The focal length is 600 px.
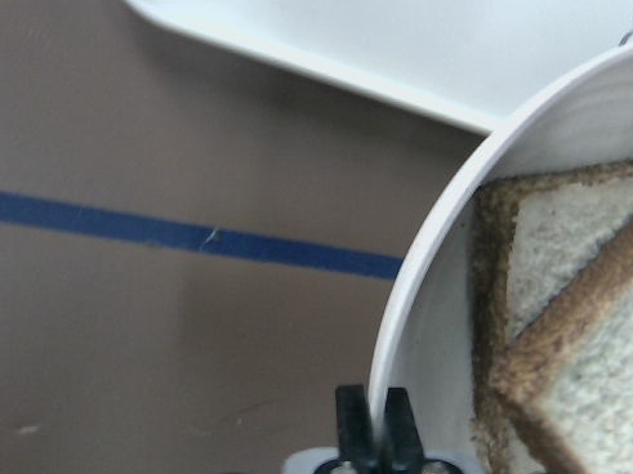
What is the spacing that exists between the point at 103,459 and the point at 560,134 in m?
0.191

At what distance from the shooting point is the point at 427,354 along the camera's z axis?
16.9 cm

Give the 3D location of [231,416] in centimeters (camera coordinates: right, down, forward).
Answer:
(-3.3, 7.0, 23.8)

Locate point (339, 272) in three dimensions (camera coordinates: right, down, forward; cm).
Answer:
(1.0, 1.5, 24.6)

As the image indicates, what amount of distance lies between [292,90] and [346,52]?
27 mm

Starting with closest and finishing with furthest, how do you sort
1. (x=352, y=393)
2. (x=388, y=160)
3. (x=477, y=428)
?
(x=352, y=393) < (x=477, y=428) < (x=388, y=160)

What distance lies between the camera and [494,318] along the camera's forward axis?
0.551 feet

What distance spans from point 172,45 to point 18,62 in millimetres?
50

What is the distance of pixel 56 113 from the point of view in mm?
202

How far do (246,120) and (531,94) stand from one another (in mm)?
131

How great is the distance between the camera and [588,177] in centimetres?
16.3

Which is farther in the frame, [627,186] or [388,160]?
[388,160]

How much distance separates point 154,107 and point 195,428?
0.122m

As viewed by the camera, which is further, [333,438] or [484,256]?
[333,438]

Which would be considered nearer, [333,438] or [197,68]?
[197,68]

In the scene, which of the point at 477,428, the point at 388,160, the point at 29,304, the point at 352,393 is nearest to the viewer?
the point at 352,393

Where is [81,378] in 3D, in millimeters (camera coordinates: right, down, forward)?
(-83, 50, 216)

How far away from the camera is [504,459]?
0.171 meters

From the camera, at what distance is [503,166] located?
0.537 feet

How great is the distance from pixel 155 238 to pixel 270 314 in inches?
2.12

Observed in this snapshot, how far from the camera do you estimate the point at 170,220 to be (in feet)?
0.720

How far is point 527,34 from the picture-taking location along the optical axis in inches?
10.26

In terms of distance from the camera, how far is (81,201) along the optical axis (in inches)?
8.20
